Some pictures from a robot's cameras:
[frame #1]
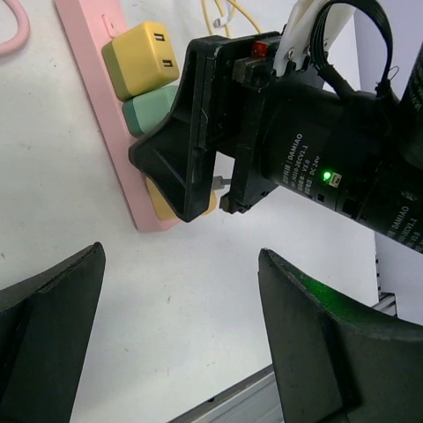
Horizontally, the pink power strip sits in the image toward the left.
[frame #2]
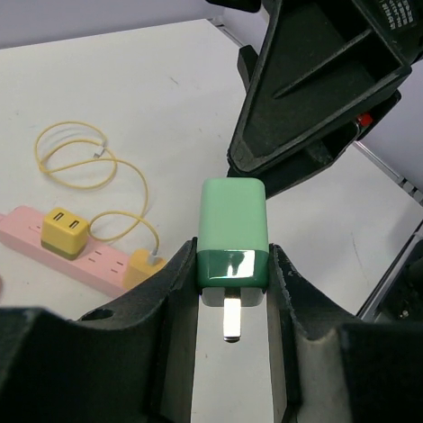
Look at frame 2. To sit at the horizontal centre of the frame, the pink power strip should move right.
